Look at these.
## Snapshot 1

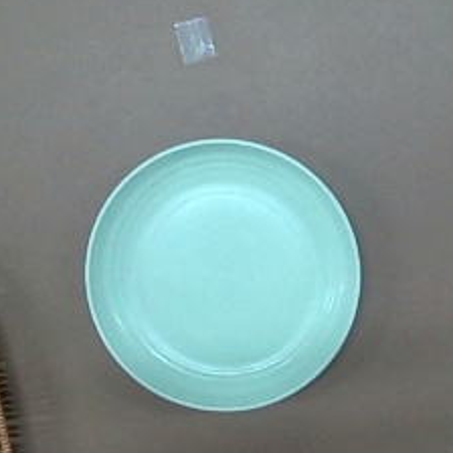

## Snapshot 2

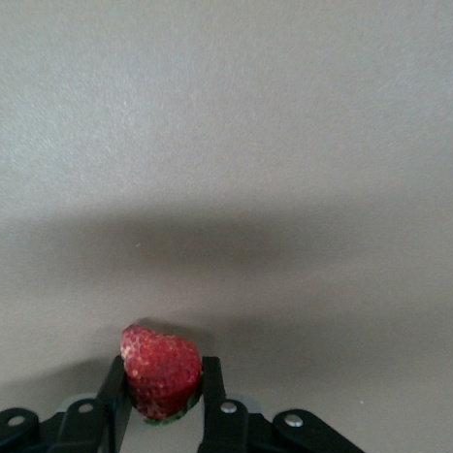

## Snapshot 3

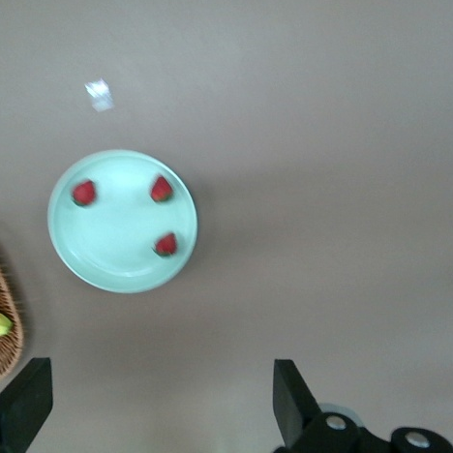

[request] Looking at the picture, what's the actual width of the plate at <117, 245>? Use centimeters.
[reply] ~20.3 cm
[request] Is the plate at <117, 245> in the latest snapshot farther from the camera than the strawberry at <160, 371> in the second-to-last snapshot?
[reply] yep
